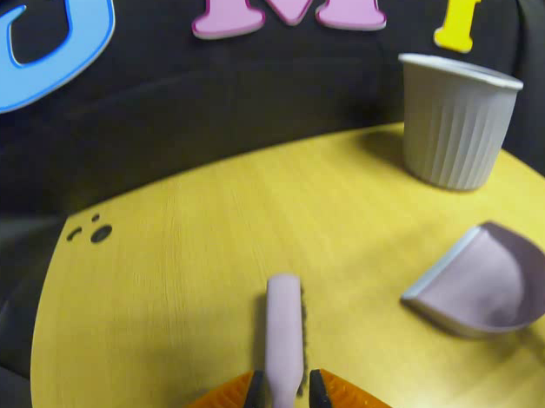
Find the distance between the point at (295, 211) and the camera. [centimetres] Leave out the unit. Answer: 43.3
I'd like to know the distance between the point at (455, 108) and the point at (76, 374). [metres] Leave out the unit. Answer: 0.673
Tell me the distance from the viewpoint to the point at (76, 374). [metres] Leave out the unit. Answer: 0.237
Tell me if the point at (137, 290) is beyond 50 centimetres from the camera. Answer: no
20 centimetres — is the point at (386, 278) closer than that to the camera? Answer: no
